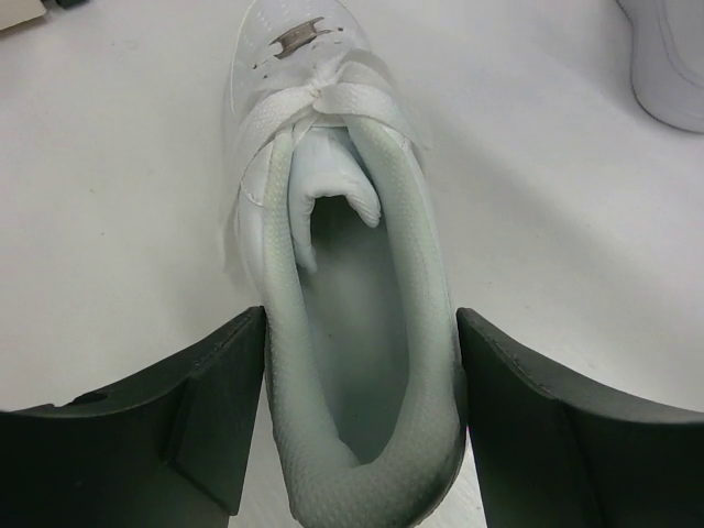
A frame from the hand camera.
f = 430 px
Which half of the picture would contain the white shoe located at (668, 26), right or left, after a flip that keeps the top and bottom edges where they are? left
Scanning the photo from the right edge inward, does the white sneaker located at (331, 220) show up earlier than the white shoe located at (668, 26)? no
